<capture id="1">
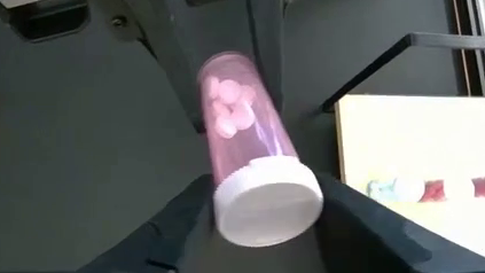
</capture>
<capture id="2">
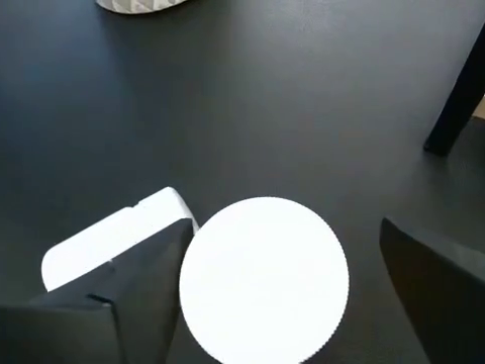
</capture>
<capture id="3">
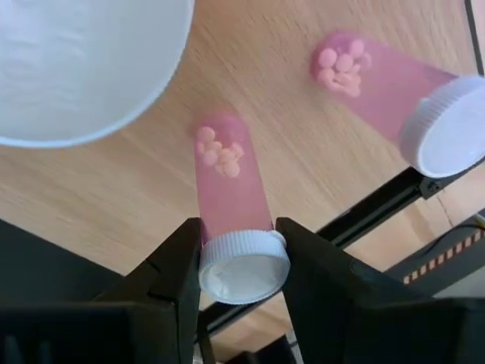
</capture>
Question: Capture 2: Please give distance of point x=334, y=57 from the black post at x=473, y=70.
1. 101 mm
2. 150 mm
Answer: 1.

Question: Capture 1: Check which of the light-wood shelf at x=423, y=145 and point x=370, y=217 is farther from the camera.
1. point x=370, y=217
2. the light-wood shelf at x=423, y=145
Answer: 2.

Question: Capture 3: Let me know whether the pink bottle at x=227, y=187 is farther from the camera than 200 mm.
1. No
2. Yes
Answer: 1.

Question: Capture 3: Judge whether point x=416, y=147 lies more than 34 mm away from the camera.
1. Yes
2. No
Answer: 1.

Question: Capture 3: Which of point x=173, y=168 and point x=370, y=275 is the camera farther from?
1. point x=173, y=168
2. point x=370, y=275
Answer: 1.

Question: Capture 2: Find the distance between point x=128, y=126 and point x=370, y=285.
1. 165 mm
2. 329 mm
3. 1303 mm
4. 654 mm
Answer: 1.

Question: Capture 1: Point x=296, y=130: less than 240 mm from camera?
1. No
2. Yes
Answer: 1.

